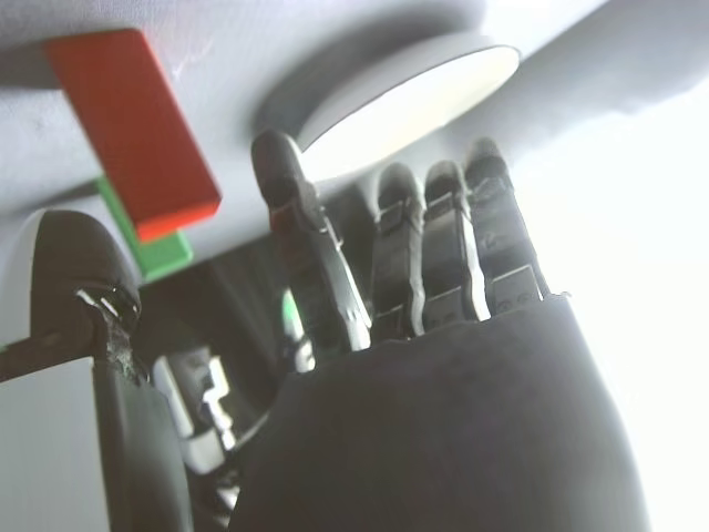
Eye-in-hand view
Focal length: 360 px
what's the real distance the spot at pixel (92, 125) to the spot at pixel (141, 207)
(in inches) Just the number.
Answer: 1.0
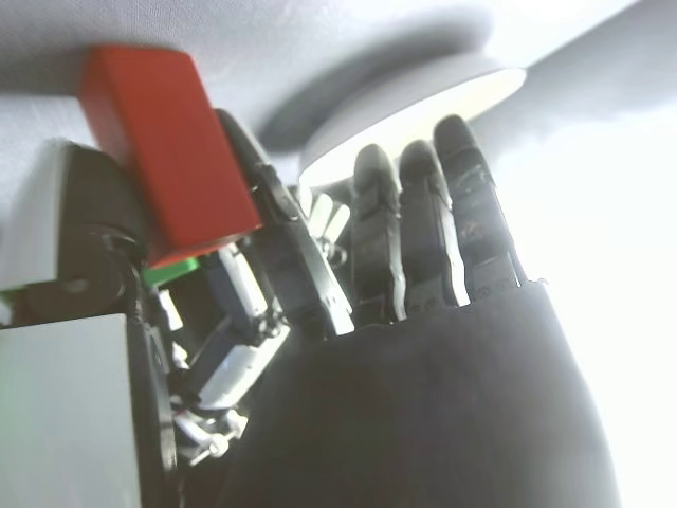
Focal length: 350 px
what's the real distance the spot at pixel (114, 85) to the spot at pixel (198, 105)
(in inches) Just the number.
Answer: 0.8
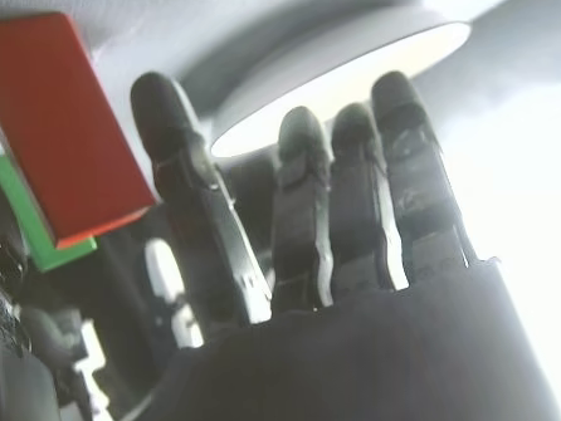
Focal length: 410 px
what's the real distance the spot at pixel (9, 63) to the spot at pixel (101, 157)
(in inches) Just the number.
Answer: 1.2
